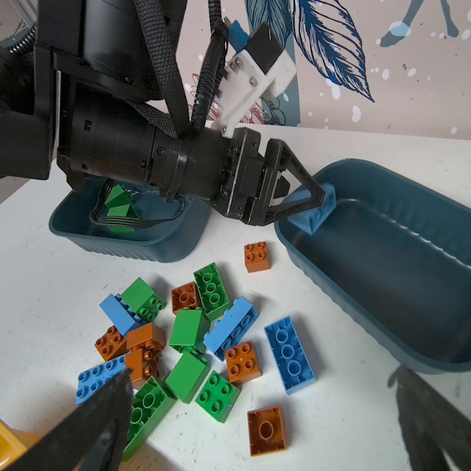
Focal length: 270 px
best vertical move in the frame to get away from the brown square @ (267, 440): up
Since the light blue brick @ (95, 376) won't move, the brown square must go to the left in the image to meet it.
